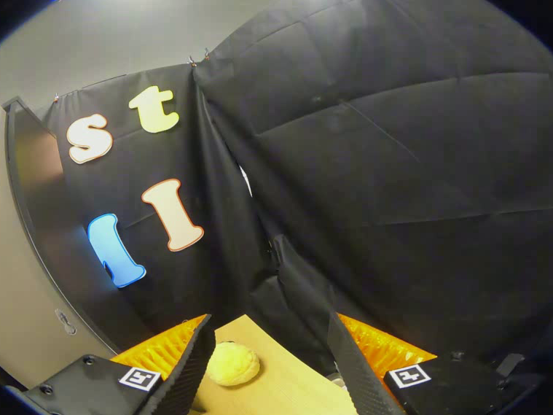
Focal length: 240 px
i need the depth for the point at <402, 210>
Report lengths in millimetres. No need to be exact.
It's about 549mm away.

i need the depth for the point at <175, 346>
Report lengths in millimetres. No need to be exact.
It's about 93mm away.

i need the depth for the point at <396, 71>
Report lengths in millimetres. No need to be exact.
It's about 427mm away.

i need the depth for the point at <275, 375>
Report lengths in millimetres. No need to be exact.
It's about 492mm away.

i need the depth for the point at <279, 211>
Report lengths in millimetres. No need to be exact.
It's about 851mm away.

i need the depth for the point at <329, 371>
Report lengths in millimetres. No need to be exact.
It's about 917mm away.

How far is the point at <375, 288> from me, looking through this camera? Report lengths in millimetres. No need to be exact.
675mm, roughly.

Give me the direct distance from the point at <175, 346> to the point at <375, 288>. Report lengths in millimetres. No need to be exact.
Roughly 728mm in a straight line.

